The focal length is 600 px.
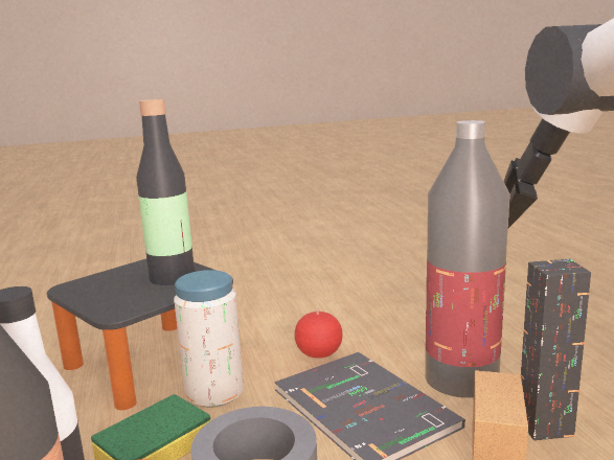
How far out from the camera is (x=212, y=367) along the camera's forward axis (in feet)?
2.225

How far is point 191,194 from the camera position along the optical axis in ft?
5.868

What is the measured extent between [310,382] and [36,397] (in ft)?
1.290

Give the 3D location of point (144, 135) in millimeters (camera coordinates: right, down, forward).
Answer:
(-199, -116, 738)

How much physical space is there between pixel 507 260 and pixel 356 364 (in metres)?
0.499

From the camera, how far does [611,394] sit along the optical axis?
2.263 feet

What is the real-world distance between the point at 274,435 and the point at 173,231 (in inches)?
11.53

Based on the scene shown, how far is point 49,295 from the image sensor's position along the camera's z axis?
75.9cm

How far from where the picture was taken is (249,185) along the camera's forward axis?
1.881 m

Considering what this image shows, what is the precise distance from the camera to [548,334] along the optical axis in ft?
1.907

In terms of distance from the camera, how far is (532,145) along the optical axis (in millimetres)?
841

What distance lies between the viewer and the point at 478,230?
638 mm

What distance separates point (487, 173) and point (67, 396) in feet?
1.499

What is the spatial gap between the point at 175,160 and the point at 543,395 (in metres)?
0.497

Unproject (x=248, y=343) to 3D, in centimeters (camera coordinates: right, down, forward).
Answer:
(-8.3, 16.1, 85.1)

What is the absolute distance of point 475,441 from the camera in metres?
0.551

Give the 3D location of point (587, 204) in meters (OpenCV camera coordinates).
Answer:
(0.692, -0.063, 1.491)
